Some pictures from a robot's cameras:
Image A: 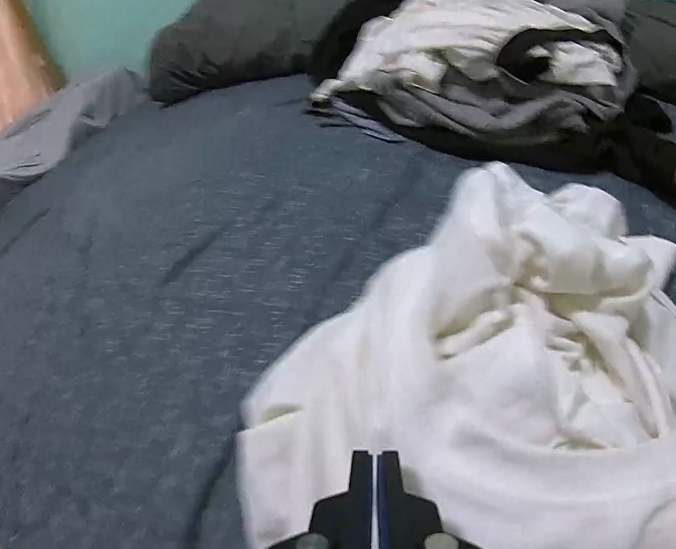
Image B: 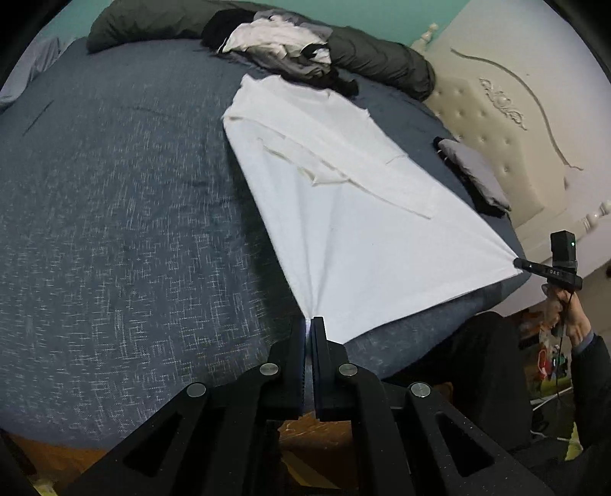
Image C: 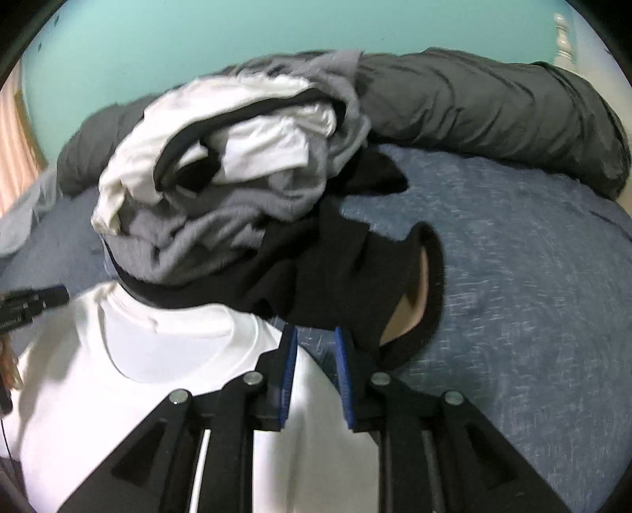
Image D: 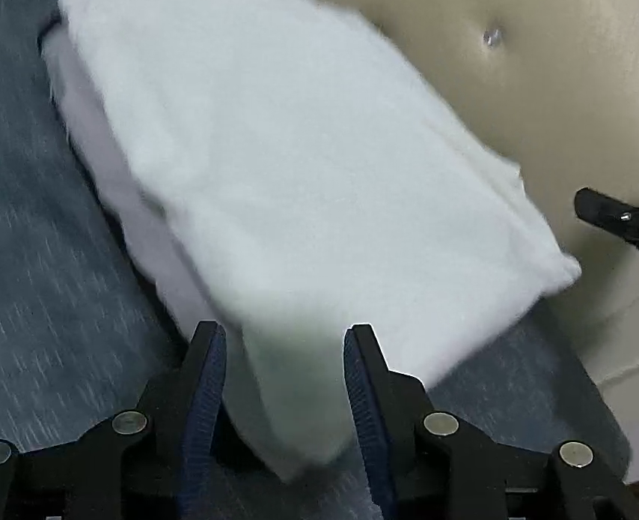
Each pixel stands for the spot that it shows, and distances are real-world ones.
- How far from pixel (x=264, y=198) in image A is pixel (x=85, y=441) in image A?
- 272mm
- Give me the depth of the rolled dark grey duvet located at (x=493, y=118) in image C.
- 275mm
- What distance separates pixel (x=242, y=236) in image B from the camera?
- 297mm
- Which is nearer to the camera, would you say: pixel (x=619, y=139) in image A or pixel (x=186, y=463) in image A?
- Pixel (x=186, y=463) in image A
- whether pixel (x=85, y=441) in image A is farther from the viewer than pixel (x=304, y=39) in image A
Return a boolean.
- False
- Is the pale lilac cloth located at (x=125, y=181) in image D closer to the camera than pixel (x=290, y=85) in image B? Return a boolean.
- True
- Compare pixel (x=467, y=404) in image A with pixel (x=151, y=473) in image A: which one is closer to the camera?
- Pixel (x=467, y=404) in image A
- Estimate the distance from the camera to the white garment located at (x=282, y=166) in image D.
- 227mm
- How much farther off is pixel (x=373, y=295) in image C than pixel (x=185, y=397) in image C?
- 78mm
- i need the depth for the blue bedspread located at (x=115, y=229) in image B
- 224mm
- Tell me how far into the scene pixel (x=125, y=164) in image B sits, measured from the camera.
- 260mm
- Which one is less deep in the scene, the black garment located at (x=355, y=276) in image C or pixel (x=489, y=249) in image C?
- The black garment located at (x=355, y=276) in image C
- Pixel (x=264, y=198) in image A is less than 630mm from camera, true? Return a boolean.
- True
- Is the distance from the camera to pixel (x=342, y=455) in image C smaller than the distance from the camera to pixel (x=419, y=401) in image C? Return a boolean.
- False
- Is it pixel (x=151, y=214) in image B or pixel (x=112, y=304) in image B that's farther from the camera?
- Pixel (x=151, y=214) in image B
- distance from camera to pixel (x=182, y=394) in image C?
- 68mm
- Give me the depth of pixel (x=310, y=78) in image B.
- 620mm
